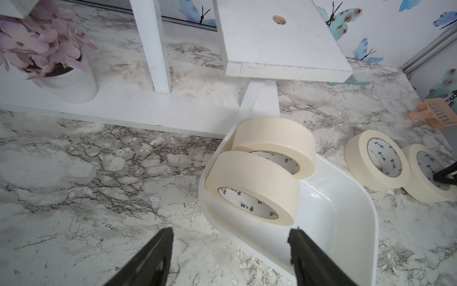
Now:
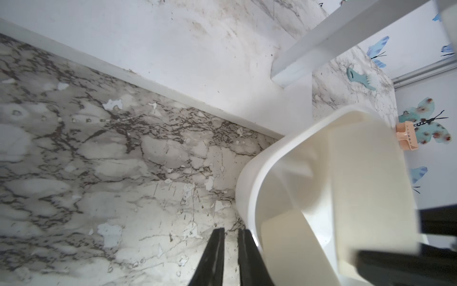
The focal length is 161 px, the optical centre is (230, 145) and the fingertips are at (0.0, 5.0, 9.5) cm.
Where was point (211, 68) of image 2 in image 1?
[198, 113]
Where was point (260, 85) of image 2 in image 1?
[232, 113]
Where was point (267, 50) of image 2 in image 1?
[236, 92]
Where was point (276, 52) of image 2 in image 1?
[243, 90]
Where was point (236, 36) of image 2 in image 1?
[212, 91]
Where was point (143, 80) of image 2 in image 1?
[165, 127]
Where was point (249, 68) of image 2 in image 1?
[223, 106]
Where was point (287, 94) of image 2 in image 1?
[254, 113]
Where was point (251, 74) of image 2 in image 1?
[225, 108]
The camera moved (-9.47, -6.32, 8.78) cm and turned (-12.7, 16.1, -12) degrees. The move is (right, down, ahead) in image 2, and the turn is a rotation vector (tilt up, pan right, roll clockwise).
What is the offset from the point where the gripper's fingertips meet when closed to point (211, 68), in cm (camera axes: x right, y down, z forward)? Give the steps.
In image 1: (198, 113)
Lens distortion: small
With the camera's turn undone = (198, 113) rotated by (12.7, -16.1, 12) degrees = (155, 55)
Shift in x = 155 - 211 = -56 px
Pixels from centre = 155 - 230 = -75 px
Depth = (focal length · move right - pixels from centre · move ahead) / shift = (161 · (-9.47) - (-75) · 8.78) / (-56) = (-1524.67 - (-658.5)) / (-56) = -866.17 / (-56) = 15.5 cm
Right of the camera ≈ -1.8 cm
Down from the camera ≈ -6.9 cm
Offset = (right, down, depth) - fingertips = (-1.8, -6.9, 15.5) - (0.0, 5.0, 9.5) = (-1.8, -11.9, 6.0) cm
Between the fingers? no
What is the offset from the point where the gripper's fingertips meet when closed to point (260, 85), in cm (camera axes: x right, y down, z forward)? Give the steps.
In image 1: (232, 113)
Lens distortion: small
With the camera's turn undone = (232, 113) rotated by (12.7, -16.1, 12) degrees = (196, 68)
Shift in x = 196 - 260 = -64 px
Pixels from centre = 196 - 230 = -34 px
Depth = (focal length · move right - pixels from centre · move ahead) / shift = (161 · (-9.47) - (-34) · 8.78) / (-64) = (-1524.67 - (-298.52)) / (-64) = -1226.15 / (-64) = 19.2 cm
Right of the camera ≈ 3.5 cm
Down from the camera ≈ -6.7 cm
Offset = (right, down, depth) - fingertips = (3.5, -6.7, 19.2) - (0.0, 5.0, 9.5) = (3.5, -11.7, 9.7) cm
Between the fingers? no
